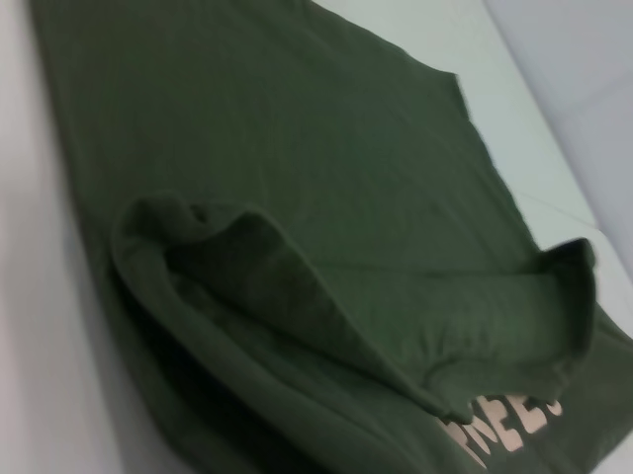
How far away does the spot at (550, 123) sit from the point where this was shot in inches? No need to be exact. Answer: 37
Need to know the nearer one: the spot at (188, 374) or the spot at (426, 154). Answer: spot at (188, 374)
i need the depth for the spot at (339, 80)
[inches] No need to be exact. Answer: 19
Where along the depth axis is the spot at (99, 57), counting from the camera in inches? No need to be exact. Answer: 12
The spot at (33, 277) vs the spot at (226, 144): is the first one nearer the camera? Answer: Yes
